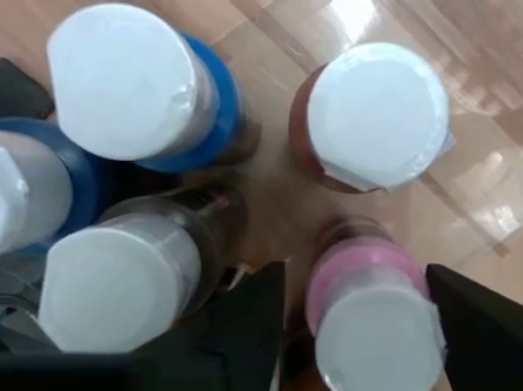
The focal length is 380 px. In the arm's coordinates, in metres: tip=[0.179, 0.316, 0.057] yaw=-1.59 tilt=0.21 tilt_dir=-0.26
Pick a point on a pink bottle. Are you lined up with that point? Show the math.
Pink bottle: at (373, 323)
Going straight down, the gripper lands at: (356, 277)
Error right in the image ≈ -0.002 m
Error up in the image ≈ 0.003 m
Image right, in the arm's axes = (cos(yaw), sin(yaw)) = (cos(-1.59), sin(-1.59)) = (-0.019, -1.000)
Image up, in the arm's axes = (-sin(yaw), cos(yaw)) = (1.000, -0.019)
Move = error right × image right + error up × image up = -0.002 × (-0.019, -1.000) + 0.003 × (1.000, -0.019) = (0.003, 0.002) m
New position = tip + move = (0.179, 0.316) + (0.003, 0.002) = (0.182, 0.318) m
Distance to move = √(0.003² + 0.002²) = 0.004 m
Lined up (within 0.02 m)? 0.004 < 0.02, so yes
